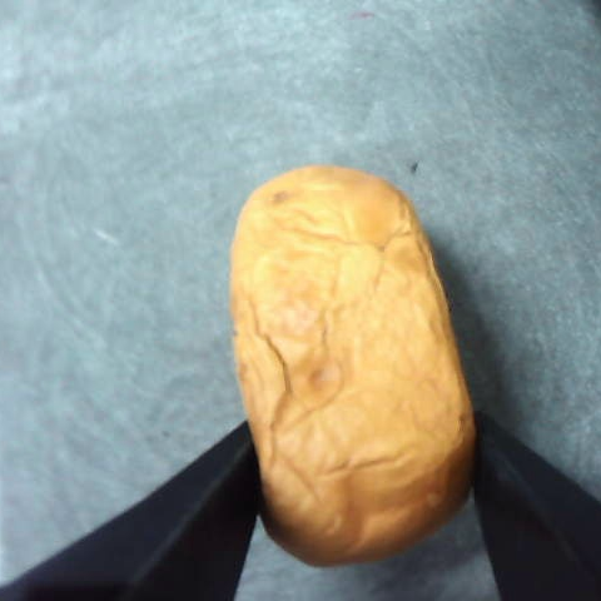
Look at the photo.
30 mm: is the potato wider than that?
yes
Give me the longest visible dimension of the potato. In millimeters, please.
roughly 81 mm
